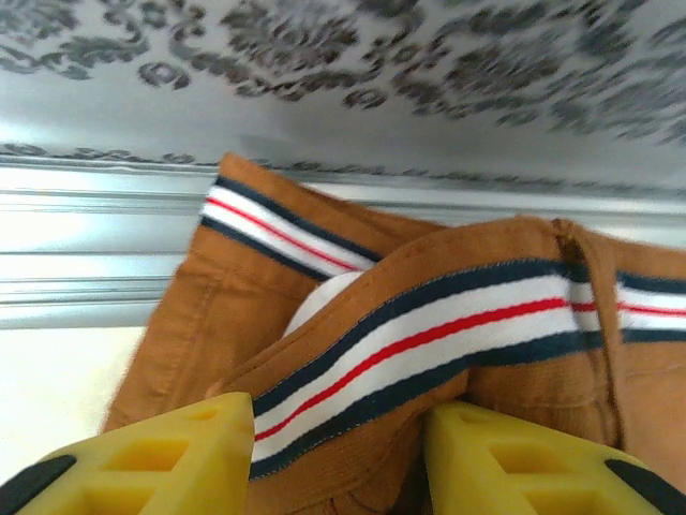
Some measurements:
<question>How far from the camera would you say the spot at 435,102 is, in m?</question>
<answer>about 0.135 m</answer>
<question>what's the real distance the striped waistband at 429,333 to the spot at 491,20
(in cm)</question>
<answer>about 7.0 cm</answer>
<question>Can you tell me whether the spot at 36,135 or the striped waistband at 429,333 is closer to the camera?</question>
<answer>the striped waistband at 429,333</answer>
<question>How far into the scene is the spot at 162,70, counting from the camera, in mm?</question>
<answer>about 110 mm</answer>
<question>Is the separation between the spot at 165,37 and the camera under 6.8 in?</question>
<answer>yes</answer>
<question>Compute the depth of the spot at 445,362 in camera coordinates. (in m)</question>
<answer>about 0.085 m</answer>
